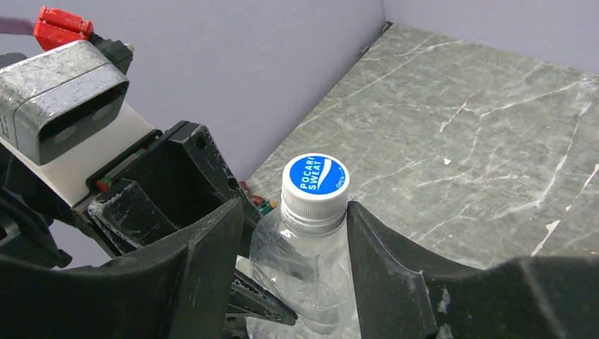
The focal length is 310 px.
In this picture, how far from the camera is the bottle cap at column 315, row 190? (Unit: cm) A rough figure will do.
The camera is 13 cm from the bottle cap at column 315, row 190.
What's the horizontal offset of the bottle cap at column 315, row 190 from the tool tip in this view? (Unit: cm) A rough figure will do.
My estimate is 1 cm to the right.
